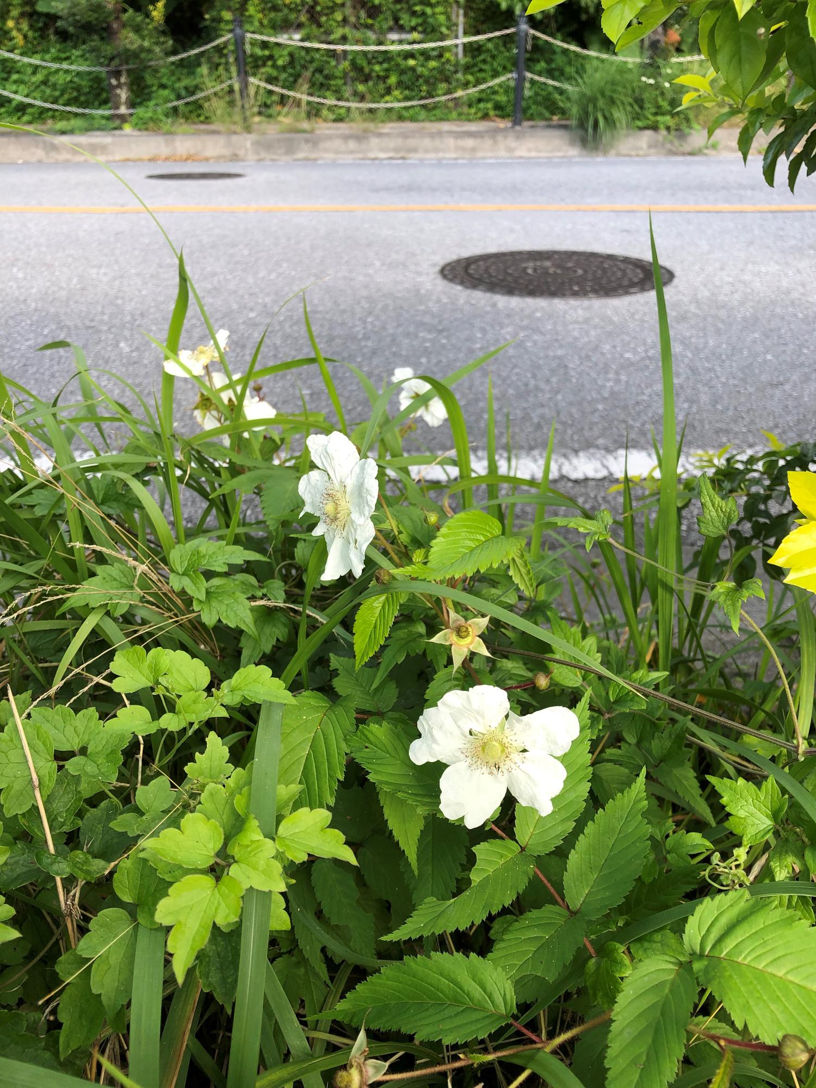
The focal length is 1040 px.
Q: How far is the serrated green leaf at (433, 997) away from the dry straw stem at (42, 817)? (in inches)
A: Best guess: 6.1 inches.
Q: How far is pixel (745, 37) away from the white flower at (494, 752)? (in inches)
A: Best guess: 10.9 inches.
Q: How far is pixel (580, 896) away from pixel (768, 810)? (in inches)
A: Best guess: 3.4 inches.
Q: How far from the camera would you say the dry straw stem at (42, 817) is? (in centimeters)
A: About 38.5 centimeters from the camera.
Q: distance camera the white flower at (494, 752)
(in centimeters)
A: The camera is 39.6 centimeters from the white flower at (494, 752).
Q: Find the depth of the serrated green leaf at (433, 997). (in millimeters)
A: It's 366 millimeters away.
